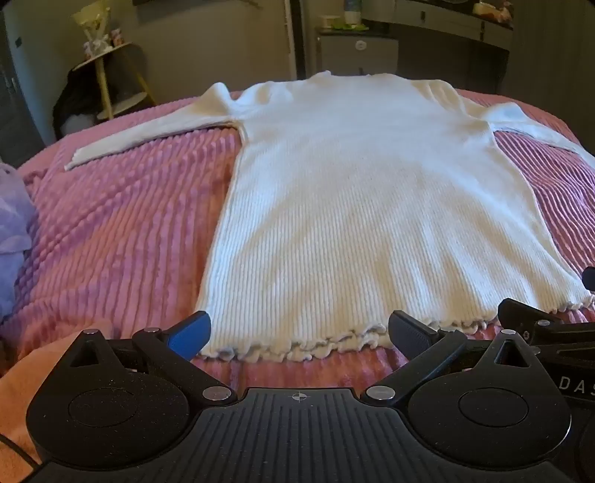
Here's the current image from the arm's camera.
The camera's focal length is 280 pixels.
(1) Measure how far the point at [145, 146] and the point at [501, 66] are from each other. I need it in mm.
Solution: Looks like 1880 millimetres.
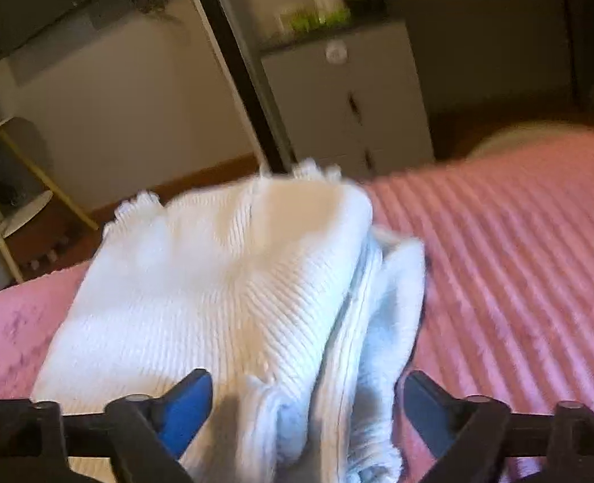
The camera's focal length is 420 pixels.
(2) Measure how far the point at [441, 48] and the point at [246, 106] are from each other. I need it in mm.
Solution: Looks like 737 millimetres.
